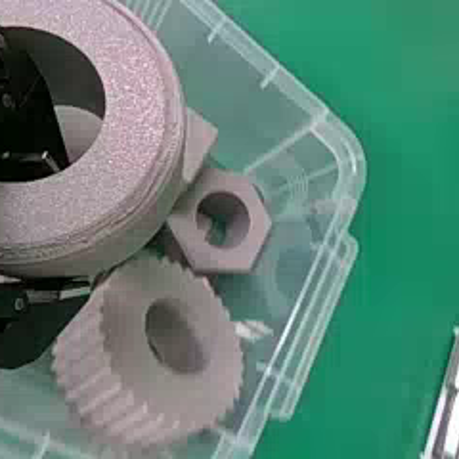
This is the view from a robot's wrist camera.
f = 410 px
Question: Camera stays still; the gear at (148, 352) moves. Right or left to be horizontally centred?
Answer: right

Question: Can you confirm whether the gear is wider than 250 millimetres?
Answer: No.

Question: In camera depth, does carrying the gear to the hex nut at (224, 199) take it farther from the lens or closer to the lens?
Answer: farther

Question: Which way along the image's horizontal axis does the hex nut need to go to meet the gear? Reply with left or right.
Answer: left

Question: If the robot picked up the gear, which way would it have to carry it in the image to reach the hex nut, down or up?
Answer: up

